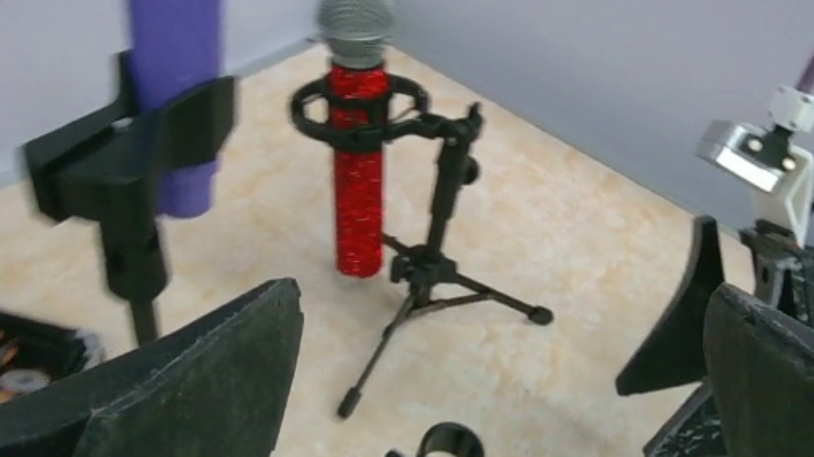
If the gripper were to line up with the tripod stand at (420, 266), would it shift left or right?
left
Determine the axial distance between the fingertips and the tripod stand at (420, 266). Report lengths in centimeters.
roughly 22.8 cm
